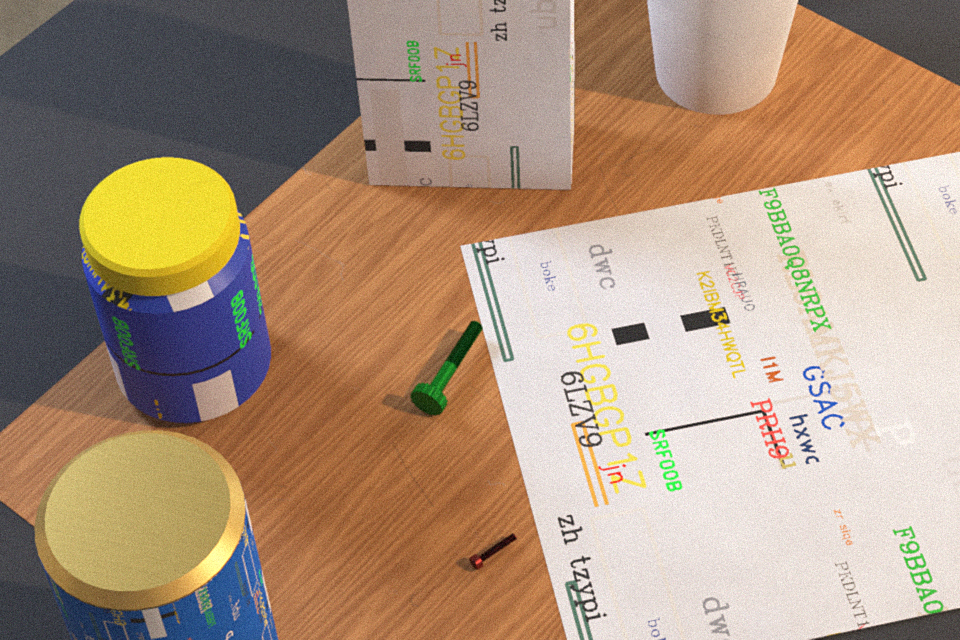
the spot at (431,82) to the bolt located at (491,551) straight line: 7.6 inches.
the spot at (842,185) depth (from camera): 34.4 inches.
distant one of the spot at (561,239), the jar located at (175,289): The spot at (561,239).
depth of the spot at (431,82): 32.7 inches.
